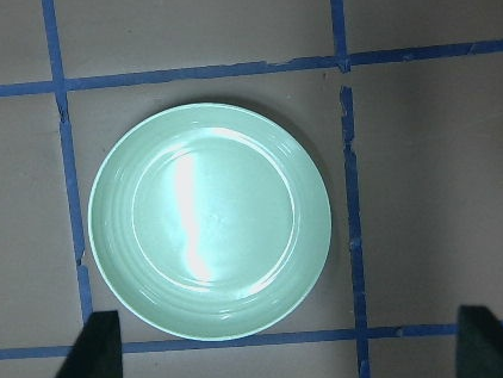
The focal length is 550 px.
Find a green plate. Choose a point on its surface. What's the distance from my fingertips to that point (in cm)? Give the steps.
Where the fingertips would meet: at (284, 321), depth ≈ 16.0 cm
Green plate: at (211, 221), depth ≈ 48.0 cm
Ahead = object depth - fingertip depth = 48.0 - 16.0 = 32.0 cm
Right of the fingertips ≈ -4.0 cm
Down from the fingertips ≈ 2.9 cm
Distance = √(ahead² + right² + down²) = √(32.0² + (-4.0)² + 2.9²) = 32.4 cm
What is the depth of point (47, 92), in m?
0.477
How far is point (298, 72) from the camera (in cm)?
46.5
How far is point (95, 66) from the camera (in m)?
0.472
